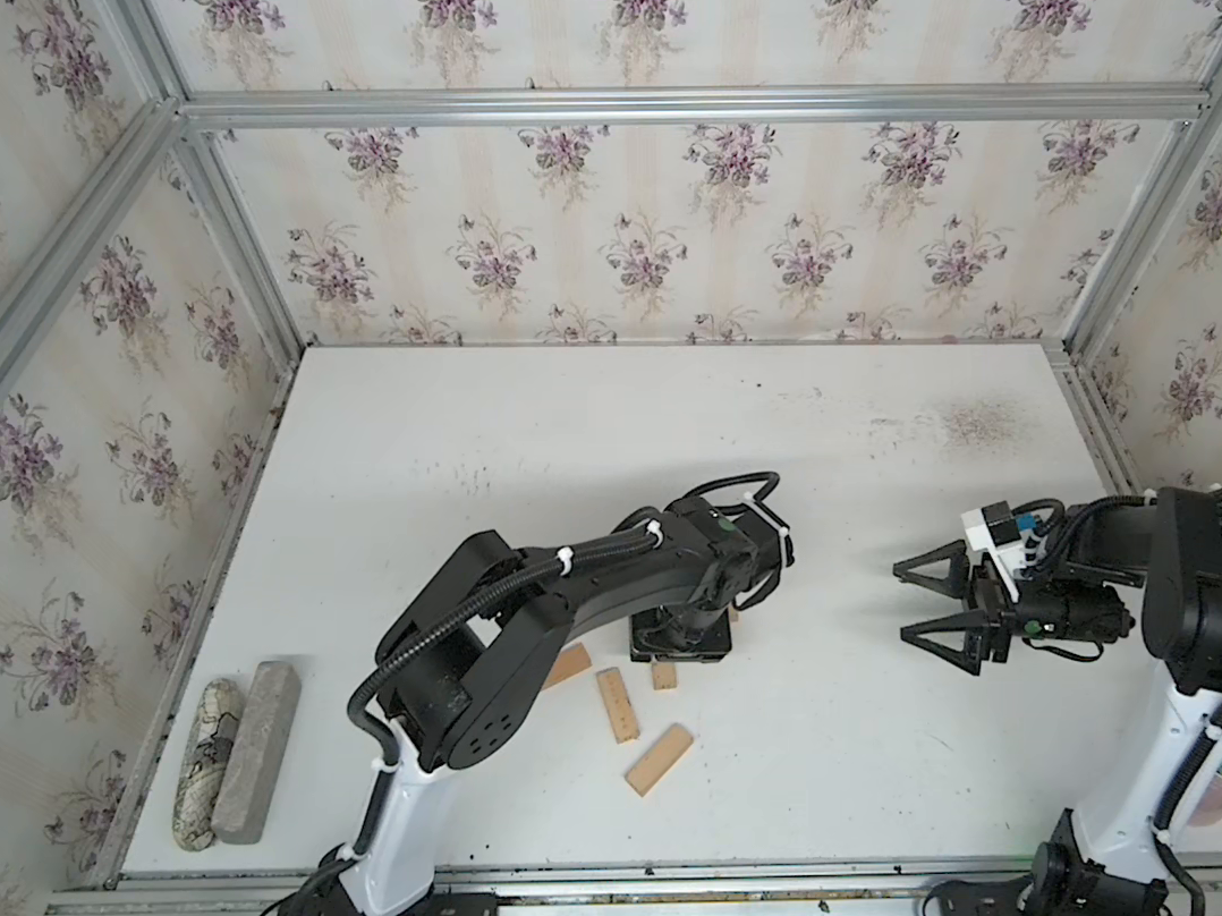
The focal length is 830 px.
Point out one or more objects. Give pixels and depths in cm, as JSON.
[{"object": "wooden block", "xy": [621, 719], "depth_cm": 86.5}, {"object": "wooden block", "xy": [648, 769], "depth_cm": 83.9}]
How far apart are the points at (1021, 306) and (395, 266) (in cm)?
92.2
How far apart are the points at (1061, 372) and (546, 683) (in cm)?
100.8
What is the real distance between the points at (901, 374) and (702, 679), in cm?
55.5
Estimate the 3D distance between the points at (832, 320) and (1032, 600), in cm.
56.0
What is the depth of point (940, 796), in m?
0.831
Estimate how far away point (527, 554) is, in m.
0.553
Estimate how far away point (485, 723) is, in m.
0.504
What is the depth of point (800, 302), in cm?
122.7
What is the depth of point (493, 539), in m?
0.551
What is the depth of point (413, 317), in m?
1.229
